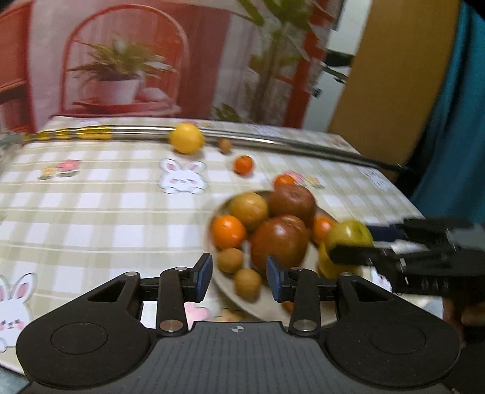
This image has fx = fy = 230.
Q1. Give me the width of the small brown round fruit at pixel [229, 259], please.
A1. 26 mm

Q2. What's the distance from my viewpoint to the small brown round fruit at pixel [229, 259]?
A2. 215 mm

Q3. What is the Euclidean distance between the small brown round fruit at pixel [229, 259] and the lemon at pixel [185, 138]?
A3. 237 mm

